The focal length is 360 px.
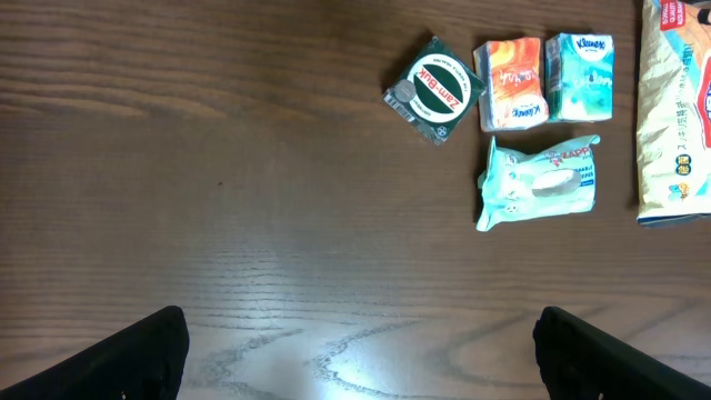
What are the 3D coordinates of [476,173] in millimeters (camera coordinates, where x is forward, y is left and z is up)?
(331, -108, 24)

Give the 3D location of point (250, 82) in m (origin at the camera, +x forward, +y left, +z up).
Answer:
(0.296, 0.089, 0.097)

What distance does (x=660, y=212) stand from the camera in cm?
32.5

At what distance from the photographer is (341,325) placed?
320mm

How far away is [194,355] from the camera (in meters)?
0.302

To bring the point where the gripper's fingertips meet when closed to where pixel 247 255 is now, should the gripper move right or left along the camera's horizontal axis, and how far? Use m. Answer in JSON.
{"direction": "left", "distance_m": 0.093}

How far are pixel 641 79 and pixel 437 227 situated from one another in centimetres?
24.3

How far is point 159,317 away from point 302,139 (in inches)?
9.14

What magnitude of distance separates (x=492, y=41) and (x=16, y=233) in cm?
42.4

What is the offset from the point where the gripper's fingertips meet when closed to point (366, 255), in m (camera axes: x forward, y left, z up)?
(0.225, -0.008, -0.014)

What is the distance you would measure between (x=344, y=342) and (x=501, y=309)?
0.499ft

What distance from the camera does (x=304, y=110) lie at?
0.998ft

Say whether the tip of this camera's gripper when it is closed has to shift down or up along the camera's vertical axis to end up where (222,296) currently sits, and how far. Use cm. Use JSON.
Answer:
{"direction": "down", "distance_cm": 4.7}

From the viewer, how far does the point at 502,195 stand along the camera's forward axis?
30.2cm

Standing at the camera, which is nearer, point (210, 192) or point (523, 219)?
point (210, 192)

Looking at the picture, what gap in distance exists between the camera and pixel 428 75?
0.293 m

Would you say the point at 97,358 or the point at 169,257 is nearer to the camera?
the point at 97,358

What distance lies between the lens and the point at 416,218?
32.5cm

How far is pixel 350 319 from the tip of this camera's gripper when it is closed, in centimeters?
23.7

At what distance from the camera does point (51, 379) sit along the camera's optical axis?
62 mm

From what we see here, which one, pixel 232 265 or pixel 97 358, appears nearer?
pixel 97 358

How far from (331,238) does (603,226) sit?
270mm

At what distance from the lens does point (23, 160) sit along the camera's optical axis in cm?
27.4

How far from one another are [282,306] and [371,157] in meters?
0.150

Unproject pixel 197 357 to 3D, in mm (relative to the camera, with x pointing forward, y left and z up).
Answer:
(303, 136, -132)
